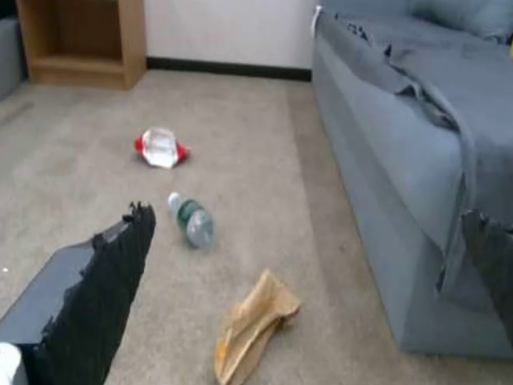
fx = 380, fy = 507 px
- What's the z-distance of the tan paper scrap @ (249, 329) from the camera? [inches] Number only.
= 24.0
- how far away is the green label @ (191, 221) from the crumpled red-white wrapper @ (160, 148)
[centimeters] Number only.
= 38.0
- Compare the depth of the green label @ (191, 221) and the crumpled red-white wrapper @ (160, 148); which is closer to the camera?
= green label
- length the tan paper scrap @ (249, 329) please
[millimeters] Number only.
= 180
